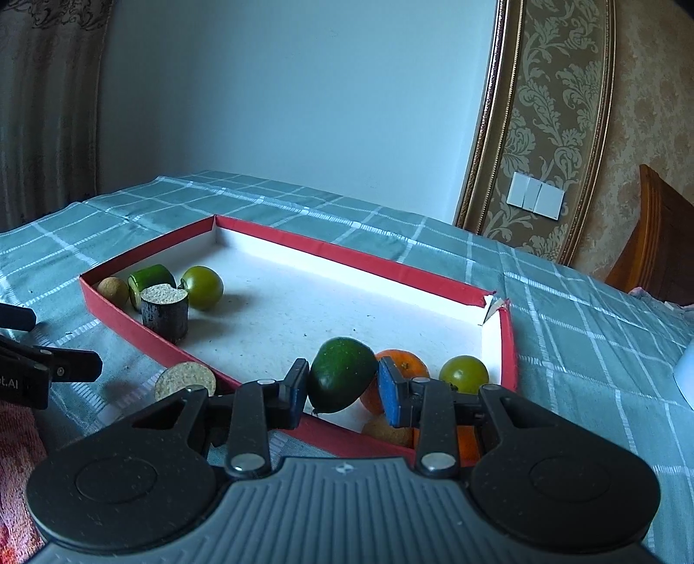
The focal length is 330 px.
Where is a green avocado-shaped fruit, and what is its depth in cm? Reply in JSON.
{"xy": [343, 368], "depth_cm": 12.9}
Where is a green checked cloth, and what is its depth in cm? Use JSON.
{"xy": [598, 353], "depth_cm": 28.6}
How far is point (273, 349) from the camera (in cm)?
22.4
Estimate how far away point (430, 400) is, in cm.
8.2
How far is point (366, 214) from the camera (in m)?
0.566
